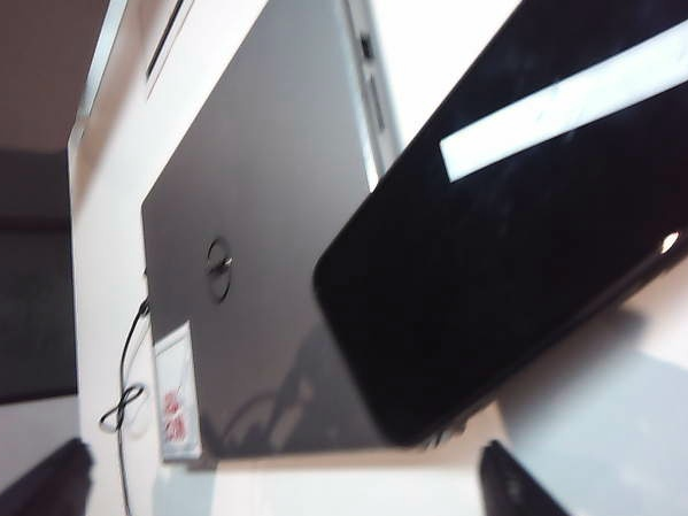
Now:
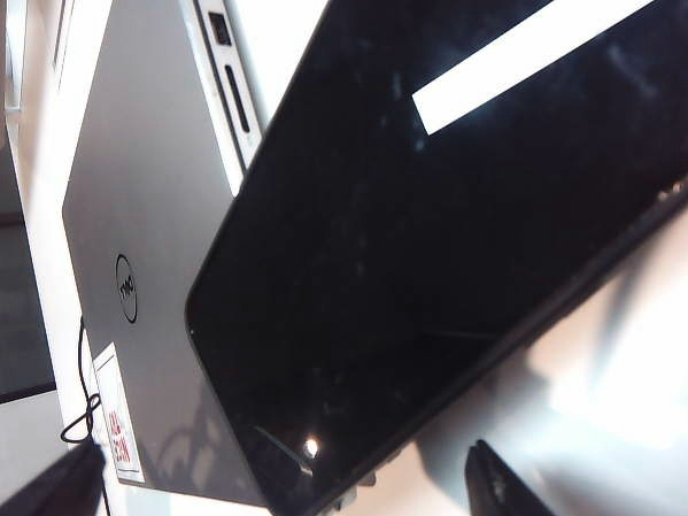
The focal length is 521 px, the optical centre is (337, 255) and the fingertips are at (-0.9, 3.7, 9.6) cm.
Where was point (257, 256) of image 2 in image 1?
[401, 221]
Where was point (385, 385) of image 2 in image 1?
[513, 321]
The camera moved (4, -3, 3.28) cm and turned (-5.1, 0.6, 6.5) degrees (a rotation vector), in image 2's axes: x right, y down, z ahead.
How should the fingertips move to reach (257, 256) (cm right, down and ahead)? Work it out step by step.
Same point in image 1: (401, 221)
Lens distortion: small
Corrected for the turn = (401, 221) rotated by (5.1, -0.6, -6.5) degrees = (389, 167)
Parallax in x = 389 − 257 = 132 px
Pixels from centre = 389 − 337 = 52 px
Depth = (focal length × move right − pixels from centre × move ahead) / parallax = (521 × 4 − 52 × 3.28) / 132 = (2084 − 170.56) / 132 = 1913.44 / 132 = 14.5 cm
Right of the camera = (x − centre x) × depth / focal length = (257 − 337) × 14.5 / 521 = -2.2 cm
Down from the camera = (y − centre y) × depth / focal length = (256 − 255) × 14.5 / 521 = 0.0 cm
Offset = (right, down, depth) − fingertips = (-2.2, 0.0, 14.5) − (-0.9, 3.7, 9.6) = (-1.3, -3.7, 4.9) cm
Is that point where the fingertips would close? no
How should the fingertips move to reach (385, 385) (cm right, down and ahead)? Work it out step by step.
Same point in image 1: (513, 321)
Lens distortion: small
Corrected for the turn = (513, 321) rotated by (5.1, -0.6, -6.5) degrees = (510, 254)
Parallax in y = 254 − 385 = -131 px
Pixels from centre = 254 − 255 = -1 px
Depth = (focal length × move down − pixels from centre × move ahead) / parallax = (521 × (-3) − (-1) × 3.28) / (-131) = (-1563 − (-3.28)) / (-131) = -1559.72 / (-131) = 11.9 cm
Right of the camera = (x − centre x) × depth / focal length = (385 − 337) × 11.9 / 521 = 1.1 cm
Down from the camera = (y − centre y) × depth / focal length = (385 − 255) × 11.9 / 521 = 3.0 cm
Offset = (right, down, depth) − fingertips = (1.1, 3.0, 11.9) − (-0.9, 3.7, 9.6) = (2.0, -0.7, 2.3) cm
Is that point where the fingertips would close? no
